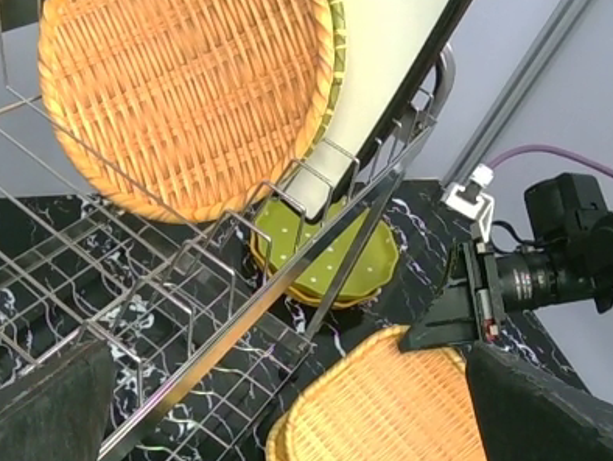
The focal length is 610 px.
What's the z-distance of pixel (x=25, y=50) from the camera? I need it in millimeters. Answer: 614
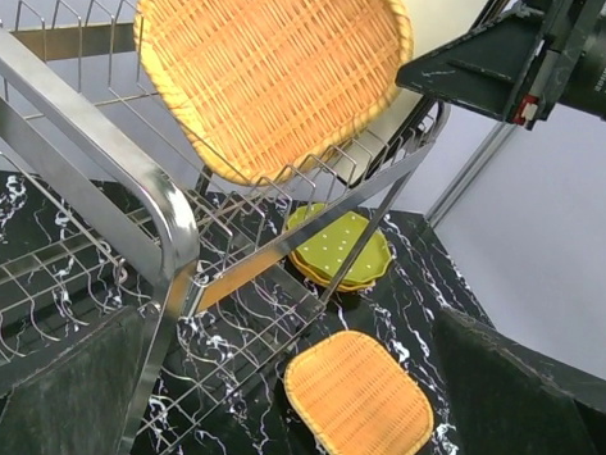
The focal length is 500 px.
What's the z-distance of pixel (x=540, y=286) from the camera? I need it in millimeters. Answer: 926
